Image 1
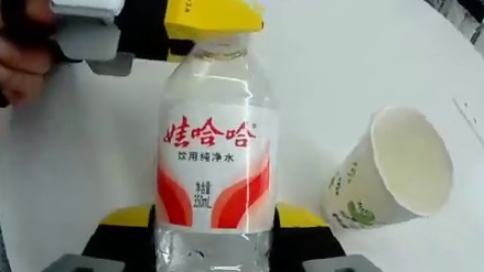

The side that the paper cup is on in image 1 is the right.
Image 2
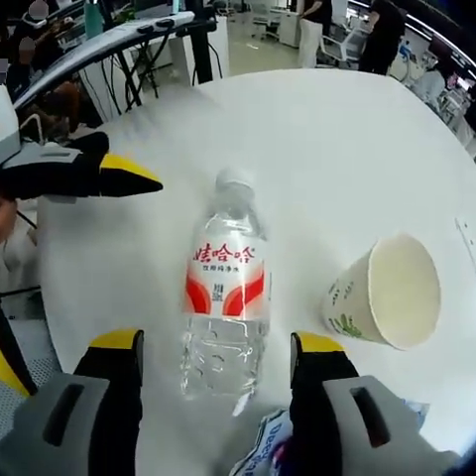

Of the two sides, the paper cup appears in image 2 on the right.
